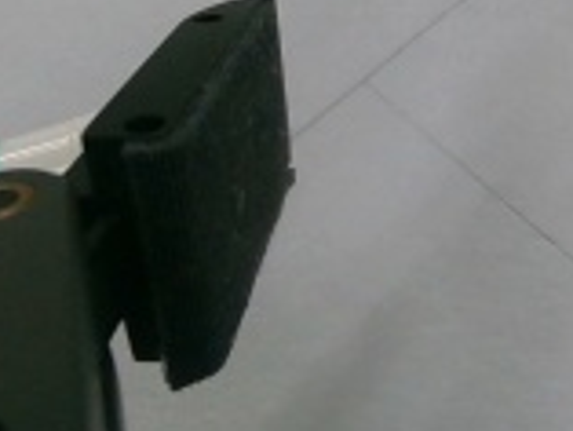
| range to the point at [293, 100] | 17cm. |
| which nearer the point at [290, 356] or the point at [41, 82] | The point at [290, 356]. |
| Distance (the point at [290, 403], the point at [41, 82]) | 9cm. |
| the point at [304, 385] z distance from camera | 15cm. |
| the point at [293, 100] to the point at [304, 385] straight line | 6cm. |
| the point at [381, 370] camera range | 15cm. |
